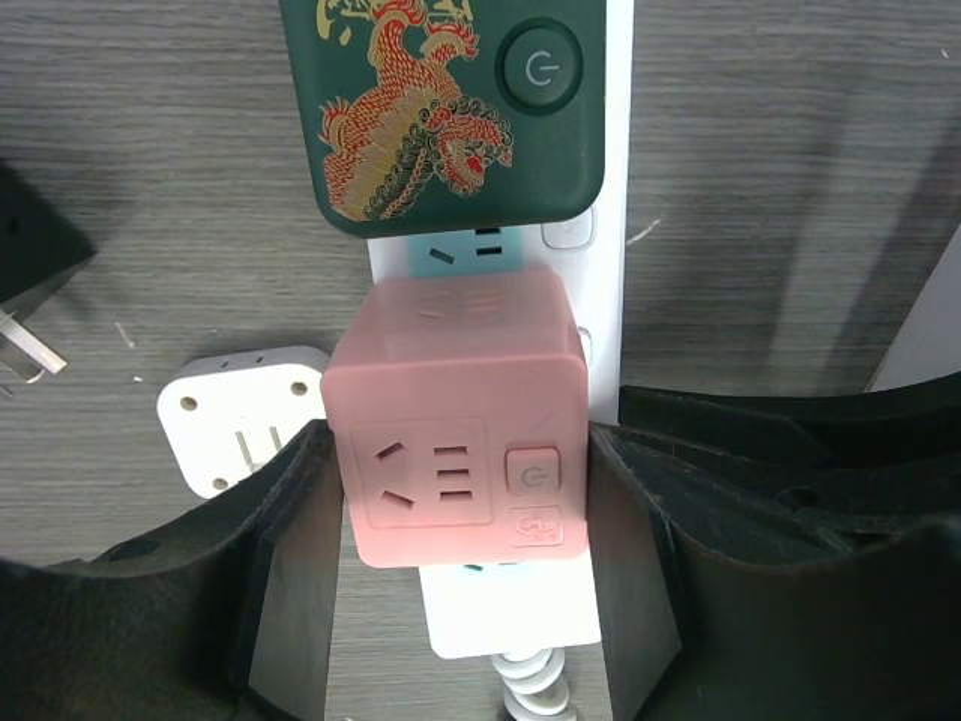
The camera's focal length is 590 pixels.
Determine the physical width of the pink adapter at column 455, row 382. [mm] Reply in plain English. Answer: Just about 57mm.
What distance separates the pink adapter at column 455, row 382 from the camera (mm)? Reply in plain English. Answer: The depth is 127mm.
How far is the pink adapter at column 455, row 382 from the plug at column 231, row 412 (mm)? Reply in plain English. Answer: Looks like 119mm.
